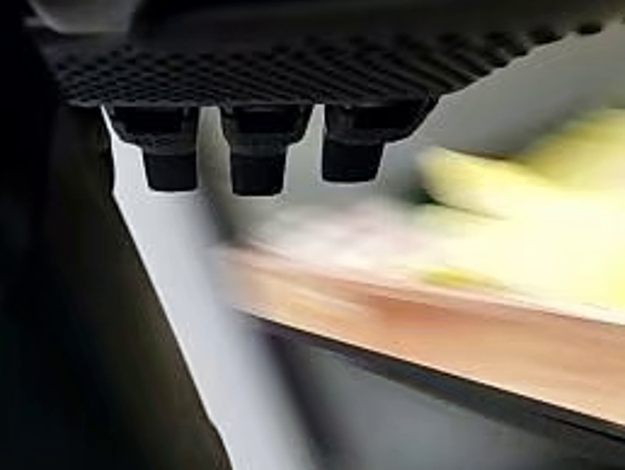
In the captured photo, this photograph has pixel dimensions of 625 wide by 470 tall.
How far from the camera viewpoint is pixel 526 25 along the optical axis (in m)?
0.071

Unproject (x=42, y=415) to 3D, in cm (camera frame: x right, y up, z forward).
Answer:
(-2.3, -1.5, 5.9)

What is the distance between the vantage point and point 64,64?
0.241 ft

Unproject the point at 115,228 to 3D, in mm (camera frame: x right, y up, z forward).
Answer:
(-18, 1, 65)

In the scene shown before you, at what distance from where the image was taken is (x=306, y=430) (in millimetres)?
812

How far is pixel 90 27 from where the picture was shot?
0.210 ft

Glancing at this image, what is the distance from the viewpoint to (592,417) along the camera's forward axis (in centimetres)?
44.5

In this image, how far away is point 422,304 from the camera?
55.6 cm

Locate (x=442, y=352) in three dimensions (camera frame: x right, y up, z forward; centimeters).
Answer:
(9.5, -8.8, 55.1)

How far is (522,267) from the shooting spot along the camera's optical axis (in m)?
0.512

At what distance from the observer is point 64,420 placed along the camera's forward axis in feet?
0.198

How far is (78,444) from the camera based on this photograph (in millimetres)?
61
